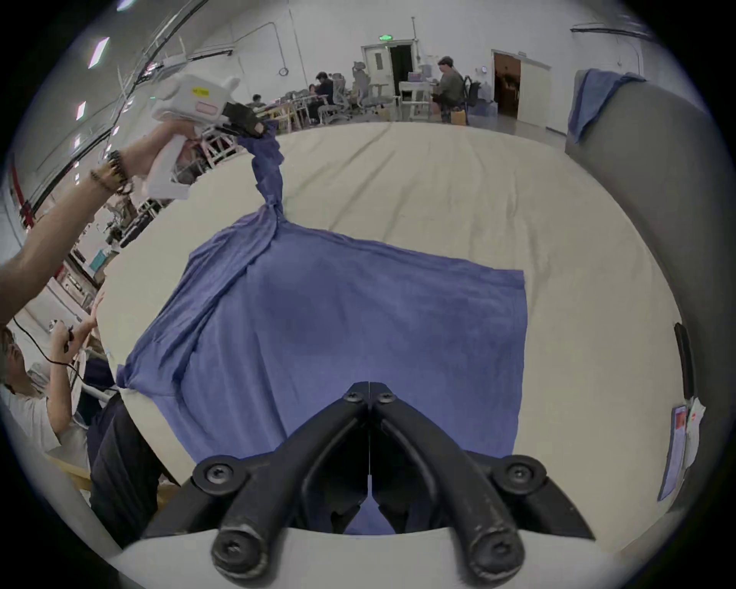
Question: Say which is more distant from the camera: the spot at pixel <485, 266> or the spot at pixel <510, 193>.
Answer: spot at pixel <510, 193>

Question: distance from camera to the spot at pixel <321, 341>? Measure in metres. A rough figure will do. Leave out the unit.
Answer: 0.23

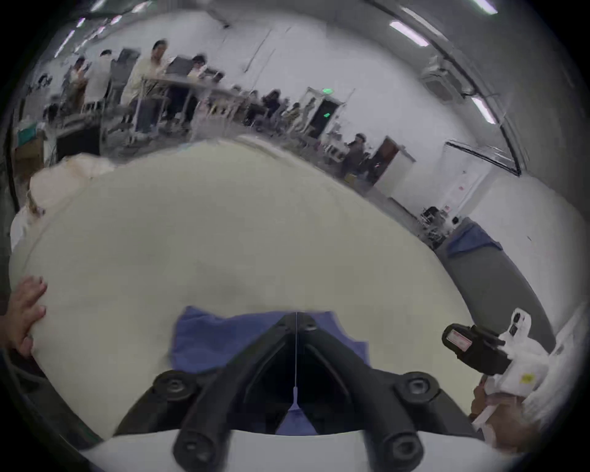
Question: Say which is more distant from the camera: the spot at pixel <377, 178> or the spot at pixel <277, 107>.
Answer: spot at pixel <377, 178>

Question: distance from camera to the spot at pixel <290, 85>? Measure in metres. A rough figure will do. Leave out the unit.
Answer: 4.91

